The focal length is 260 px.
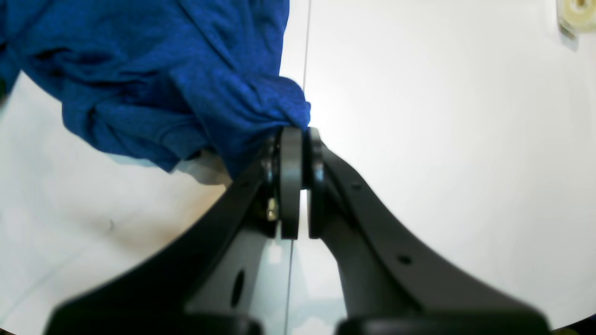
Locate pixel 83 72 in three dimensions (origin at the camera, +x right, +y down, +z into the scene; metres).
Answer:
(-0.142, -0.063, 0.167)

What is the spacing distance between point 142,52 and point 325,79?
0.138 m

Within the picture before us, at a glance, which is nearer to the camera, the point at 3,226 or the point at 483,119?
the point at 3,226

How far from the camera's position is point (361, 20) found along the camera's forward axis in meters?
0.230

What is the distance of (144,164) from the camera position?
0.641ft

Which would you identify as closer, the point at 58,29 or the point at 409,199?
the point at 58,29

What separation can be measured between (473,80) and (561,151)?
5.10 inches

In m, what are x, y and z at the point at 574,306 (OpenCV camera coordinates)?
(0.300, 0.151, 0.271)

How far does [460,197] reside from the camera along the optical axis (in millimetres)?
245

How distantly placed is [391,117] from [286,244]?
0.148 metres

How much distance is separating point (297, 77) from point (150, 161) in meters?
0.135

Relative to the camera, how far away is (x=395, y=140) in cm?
23.4

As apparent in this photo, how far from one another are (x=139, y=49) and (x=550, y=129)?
1.268 ft

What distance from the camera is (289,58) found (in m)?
0.218

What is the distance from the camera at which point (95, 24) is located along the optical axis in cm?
16.5

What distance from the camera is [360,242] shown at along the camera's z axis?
66 millimetres

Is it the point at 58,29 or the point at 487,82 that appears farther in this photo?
the point at 487,82

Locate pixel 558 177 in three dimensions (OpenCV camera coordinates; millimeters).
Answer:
(276, 11, 267)

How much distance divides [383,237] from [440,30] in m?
0.263

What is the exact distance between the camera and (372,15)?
232mm

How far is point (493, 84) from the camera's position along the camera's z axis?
0.254 meters
